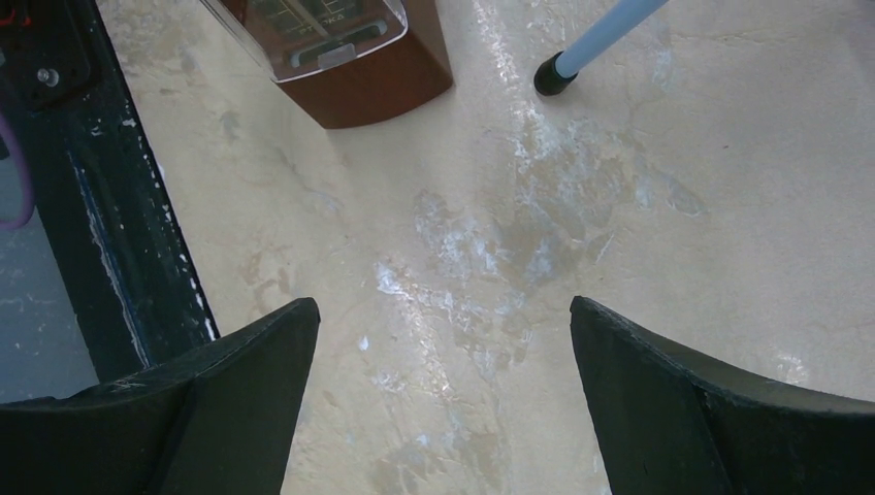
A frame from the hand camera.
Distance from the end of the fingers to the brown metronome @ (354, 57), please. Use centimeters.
My estimate: 15.2 cm.
